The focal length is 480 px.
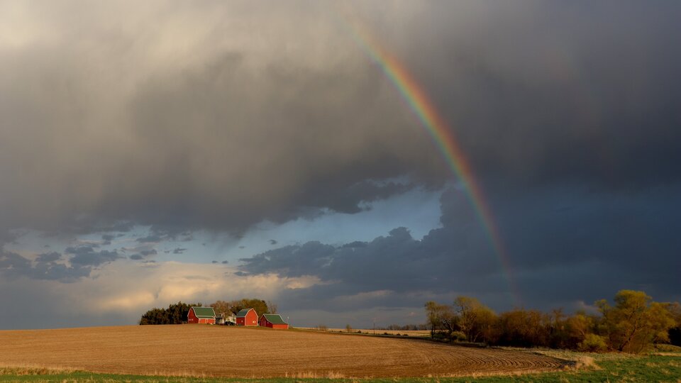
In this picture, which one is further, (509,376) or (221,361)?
(221,361)

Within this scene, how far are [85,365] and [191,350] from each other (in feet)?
83.3

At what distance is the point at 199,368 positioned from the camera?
51.1m

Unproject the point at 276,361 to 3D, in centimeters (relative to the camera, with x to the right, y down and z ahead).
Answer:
(-791, 2093, 5969)

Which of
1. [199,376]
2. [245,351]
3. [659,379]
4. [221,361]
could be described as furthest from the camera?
[245,351]

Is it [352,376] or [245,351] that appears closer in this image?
[352,376]

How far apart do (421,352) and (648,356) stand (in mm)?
29766

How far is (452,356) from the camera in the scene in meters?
66.3

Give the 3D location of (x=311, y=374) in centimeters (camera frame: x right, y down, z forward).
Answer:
(-258, 1605, 4241)

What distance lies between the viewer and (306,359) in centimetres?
6169

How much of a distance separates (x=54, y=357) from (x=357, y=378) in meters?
47.5

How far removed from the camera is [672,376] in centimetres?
3522

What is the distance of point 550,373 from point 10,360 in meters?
61.8

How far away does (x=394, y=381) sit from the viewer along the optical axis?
34.1 meters

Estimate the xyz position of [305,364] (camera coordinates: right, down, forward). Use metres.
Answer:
(-3.98, 19.67, 54.97)

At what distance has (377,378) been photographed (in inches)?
1550

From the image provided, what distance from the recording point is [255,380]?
37406 millimetres

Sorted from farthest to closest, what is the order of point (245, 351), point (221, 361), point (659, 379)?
point (245, 351), point (221, 361), point (659, 379)

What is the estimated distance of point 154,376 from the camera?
1586 inches

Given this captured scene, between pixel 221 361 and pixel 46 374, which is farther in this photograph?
pixel 221 361

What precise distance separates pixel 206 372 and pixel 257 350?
31.5 metres

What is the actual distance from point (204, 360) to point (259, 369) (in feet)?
47.2

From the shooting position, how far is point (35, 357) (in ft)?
208
